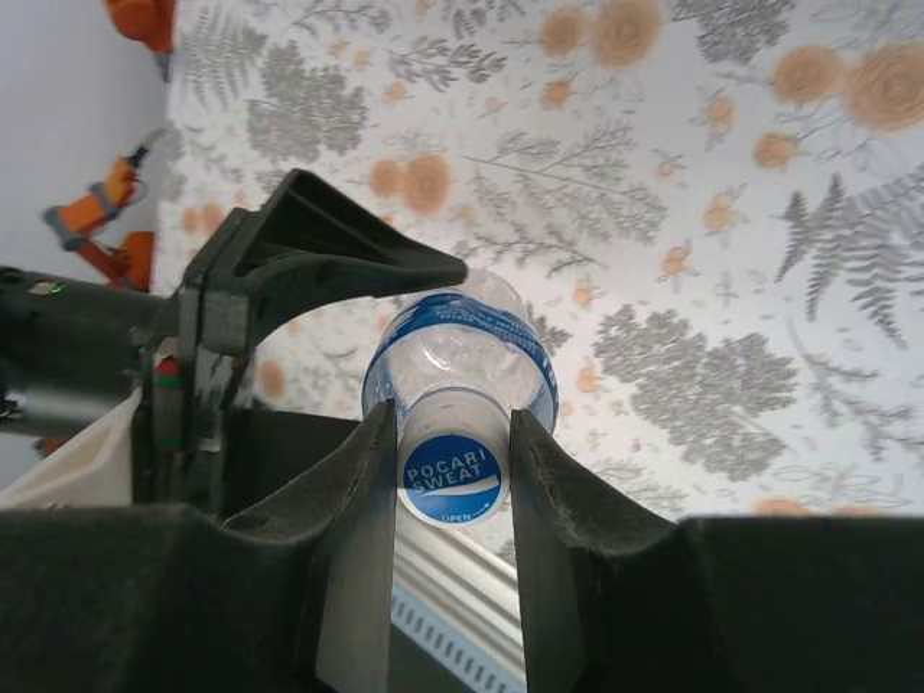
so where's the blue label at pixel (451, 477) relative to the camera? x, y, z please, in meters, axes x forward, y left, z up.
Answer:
[0.139, 0.003, -0.032]
